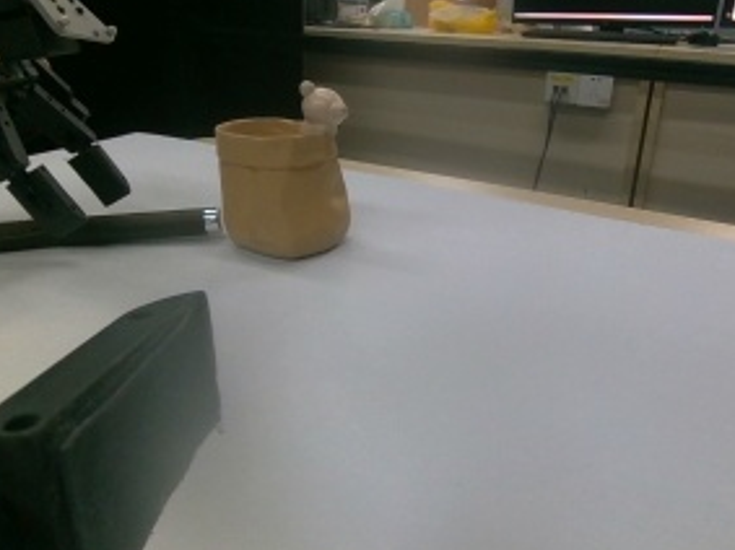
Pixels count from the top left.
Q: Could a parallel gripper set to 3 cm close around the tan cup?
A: No
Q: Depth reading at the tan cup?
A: 34 cm
